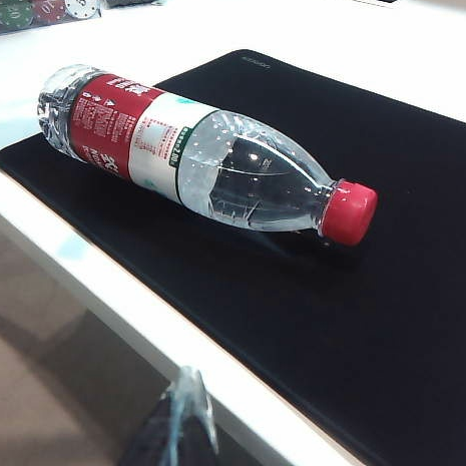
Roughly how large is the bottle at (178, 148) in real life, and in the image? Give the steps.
Actual size ≈ 21.9 cm
Opposite edges: (39, 96), (370, 220)
Size in pixels = sqrt((370 - 39)^2 + (220 - 96)^2) = 353 px
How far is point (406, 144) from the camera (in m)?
0.35
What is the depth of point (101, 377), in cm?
100.4
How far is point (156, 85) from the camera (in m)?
0.43
